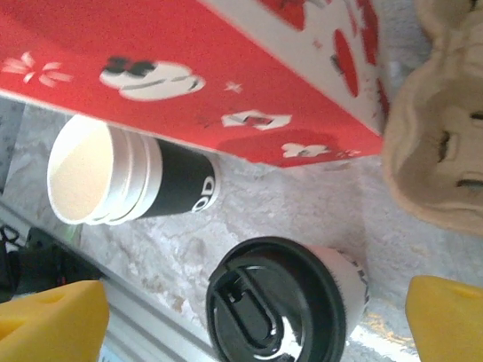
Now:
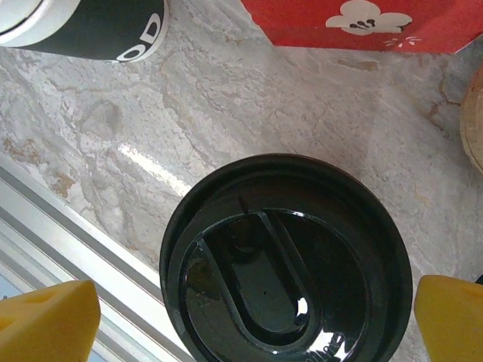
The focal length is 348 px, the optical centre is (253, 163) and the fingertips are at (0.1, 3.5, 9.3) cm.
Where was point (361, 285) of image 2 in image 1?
[293, 297]
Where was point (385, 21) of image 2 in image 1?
[313, 149]
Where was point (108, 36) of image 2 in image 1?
[181, 199]
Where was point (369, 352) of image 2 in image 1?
[310, 342]
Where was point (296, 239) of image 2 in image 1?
[260, 282]
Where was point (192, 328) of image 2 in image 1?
[223, 352]
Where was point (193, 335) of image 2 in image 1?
[225, 357]
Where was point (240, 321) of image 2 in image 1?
[243, 339]
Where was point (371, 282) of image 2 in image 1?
[297, 293]
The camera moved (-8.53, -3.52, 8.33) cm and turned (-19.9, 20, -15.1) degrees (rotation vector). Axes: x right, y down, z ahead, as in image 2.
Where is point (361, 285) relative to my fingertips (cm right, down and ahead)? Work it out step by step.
Same point in image 1: (293, 297)
Lens distortion: small
Corrected for the turn = (293, 297) rotated by (19.9, -20, 15.1) degrees = (152, 162)
Disparity in x = 152 - 361 = -209 px
Pixels from centre = 152 - 253 = -101 px
Depth = (focal length * move right - pixels from centre * move ahead) / disparity = (348 * (-8.53) - (-101) * 8.33) / (-209) = (-2968.44 - (-841.33)) / (-209) = -2127.11 / (-209) = 10.2 cm
Right of the camera = (x - centre x) * depth / focal length = (361 - 253) * 10.2 / 348 = 3.2 cm
Down from the camera = (y - centre y) * depth / focal length = (285 - 163) * 10.2 / 348 = 3.6 cm
Offset = (right, down, depth) - fingertips = (3.2, 3.6, 10.2) - (0.1, 3.5, 9.3) = (3.1, 0.1, 0.9) cm
If I closed now, would that point be between the fingertips? maybe
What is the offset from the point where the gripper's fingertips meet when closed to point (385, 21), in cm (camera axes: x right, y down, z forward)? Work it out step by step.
Same point in image 1: (313, 149)
Lens distortion: small
Corrected for the turn = (313, 149) rotated by (19.9, -20, 15.1) degrees = (209, 22)
Disparity in x = 209 - 385 = -176 px
Pixels from centre = 209 - 253 = -44 px
Depth = (focal length * move right - pixels from centre * move ahead) / disparity = (348 * (-8.53) - (-44) * 8.33) / (-176) = (-2968.44 - (-366.52)) / (-176) = -2601.92 / (-176) = 14.8 cm
Right of the camera = (x - centre x) * depth / focal length = (385 - 253) * 14.8 / 348 = 5.6 cm
Down from the camera = (y - centre y) * depth / focal length = (21 - 163) * 14.8 / 348 = -6.0 cm
Offset = (right, down, depth) - fingertips = (5.6, -6.0, 14.8) - (0.1, 3.5, 9.3) = (5.5, -9.5, 5.5) cm
If I closed now, would that point be between the fingertips? no
